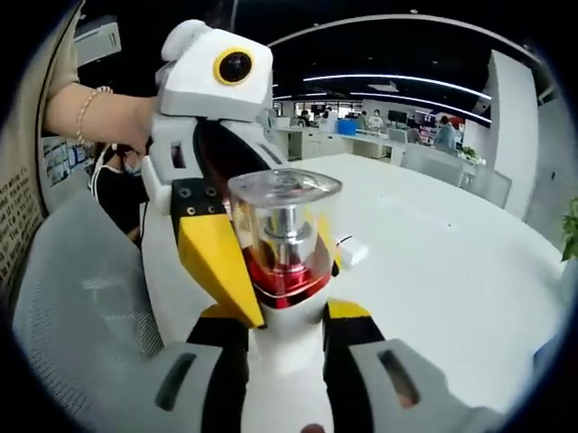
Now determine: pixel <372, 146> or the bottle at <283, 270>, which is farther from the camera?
pixel <372, 146>
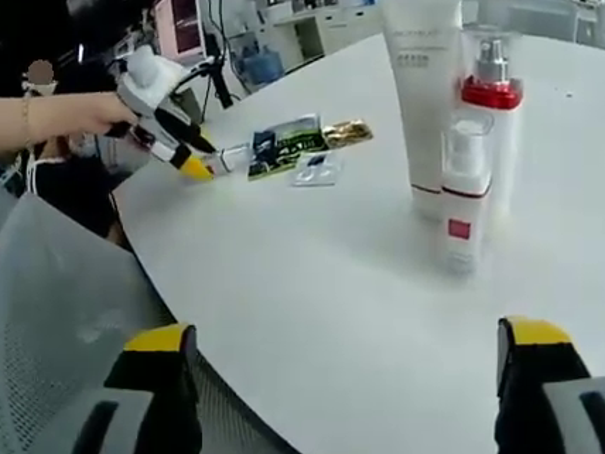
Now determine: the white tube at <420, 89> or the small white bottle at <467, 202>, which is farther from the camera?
the white tube
